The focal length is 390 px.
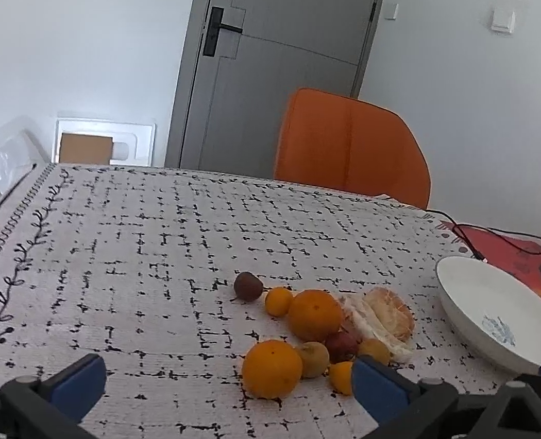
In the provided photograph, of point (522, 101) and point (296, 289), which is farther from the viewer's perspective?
point (522, 101)

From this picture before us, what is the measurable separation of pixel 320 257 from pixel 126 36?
150.6 centimetres

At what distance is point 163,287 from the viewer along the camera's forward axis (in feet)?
0.993

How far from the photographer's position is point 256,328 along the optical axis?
29.2 centimetres

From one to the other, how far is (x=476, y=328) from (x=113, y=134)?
1648 millimetres

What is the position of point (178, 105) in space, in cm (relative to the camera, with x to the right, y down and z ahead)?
(-40.5, -52.3, 164.9)

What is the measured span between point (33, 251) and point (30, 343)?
117 millimetres

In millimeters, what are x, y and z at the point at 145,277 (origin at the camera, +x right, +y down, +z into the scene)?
(-104, 48, 305)

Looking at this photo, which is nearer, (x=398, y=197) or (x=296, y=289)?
(x=296, y=289)

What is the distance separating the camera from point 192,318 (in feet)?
0.927

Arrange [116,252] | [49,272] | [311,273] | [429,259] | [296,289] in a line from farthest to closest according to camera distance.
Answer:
1. [429,259]
2. [311,273]
3. [296,289]
4. [116,252]
5. [49,272]

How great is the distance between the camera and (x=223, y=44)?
1.590 metres

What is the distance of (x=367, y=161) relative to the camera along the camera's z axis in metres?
0.976

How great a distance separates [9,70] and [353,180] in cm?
153.0

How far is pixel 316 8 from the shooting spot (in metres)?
1.623

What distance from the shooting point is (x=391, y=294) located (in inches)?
13.95

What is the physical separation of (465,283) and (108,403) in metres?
0.412

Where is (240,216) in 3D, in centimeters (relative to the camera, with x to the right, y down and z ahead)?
(-3.6, -0.4, 46.6)

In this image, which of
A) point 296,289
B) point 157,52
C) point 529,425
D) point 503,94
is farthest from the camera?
point 157,52

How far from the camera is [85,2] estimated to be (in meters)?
1.334

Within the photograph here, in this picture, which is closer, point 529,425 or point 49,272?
point 529,425

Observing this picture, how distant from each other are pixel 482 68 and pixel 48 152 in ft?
5.951

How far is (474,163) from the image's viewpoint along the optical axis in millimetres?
1159
